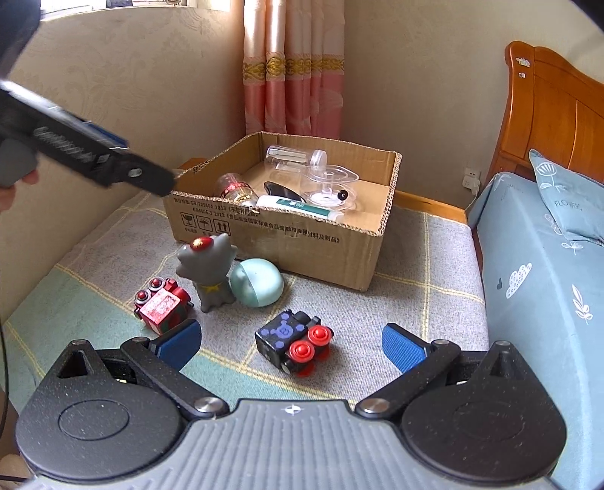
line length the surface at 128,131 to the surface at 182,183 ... 21.8 centimeters
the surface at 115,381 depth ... 5.8 centimeters
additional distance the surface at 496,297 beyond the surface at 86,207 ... 34.8 centimeters
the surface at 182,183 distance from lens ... 33.4 centimeters
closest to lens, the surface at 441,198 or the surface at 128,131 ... the surface at 128,131
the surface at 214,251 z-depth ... 24.4 centimeters
